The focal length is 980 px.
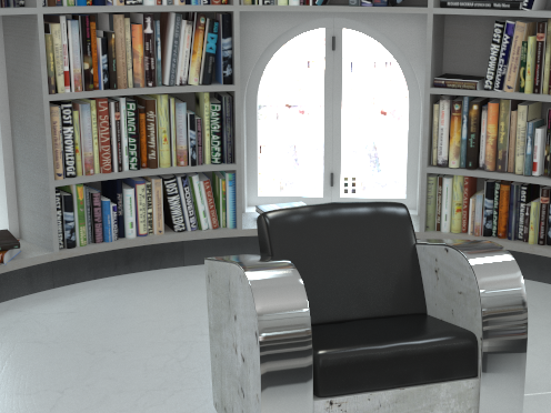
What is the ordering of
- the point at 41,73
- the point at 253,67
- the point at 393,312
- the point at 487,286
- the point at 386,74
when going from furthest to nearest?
the point at 386,74 > the point at 253,67 > the point at 41,73 > the point at 393,312 > the point at 487,286

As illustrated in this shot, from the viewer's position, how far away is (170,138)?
16.0ft

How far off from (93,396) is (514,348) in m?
1.51

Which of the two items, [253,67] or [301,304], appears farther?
[253,67]

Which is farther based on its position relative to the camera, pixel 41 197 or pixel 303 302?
pixel 41 197

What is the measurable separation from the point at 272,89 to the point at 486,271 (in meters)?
27.3

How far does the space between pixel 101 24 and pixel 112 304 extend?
135 cm

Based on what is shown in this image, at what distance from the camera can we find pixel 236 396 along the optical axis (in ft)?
9.73

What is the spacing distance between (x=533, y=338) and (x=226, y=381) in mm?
1525

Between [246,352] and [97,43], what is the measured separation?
2.31m

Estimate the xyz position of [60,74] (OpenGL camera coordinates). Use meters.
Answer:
(-0.96, 0.59, -4.52)

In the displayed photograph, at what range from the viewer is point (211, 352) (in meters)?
3.30

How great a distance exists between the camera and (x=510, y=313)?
112 inches

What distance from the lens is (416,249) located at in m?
3.24

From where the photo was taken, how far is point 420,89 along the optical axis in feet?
16.9

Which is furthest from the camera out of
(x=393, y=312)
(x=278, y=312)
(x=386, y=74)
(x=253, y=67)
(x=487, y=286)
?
(x=386, y=74)

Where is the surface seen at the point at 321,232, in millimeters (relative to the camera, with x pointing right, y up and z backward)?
(151, -85, -3196)

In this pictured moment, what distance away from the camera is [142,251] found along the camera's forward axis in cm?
489

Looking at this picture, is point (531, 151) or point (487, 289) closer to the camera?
point (487, 289)

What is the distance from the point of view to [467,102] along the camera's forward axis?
15.7 ft

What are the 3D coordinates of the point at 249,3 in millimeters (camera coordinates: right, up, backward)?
(-123, 979, -4830)

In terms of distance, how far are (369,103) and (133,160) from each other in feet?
86.5

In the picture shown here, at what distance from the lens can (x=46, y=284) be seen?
4.64m
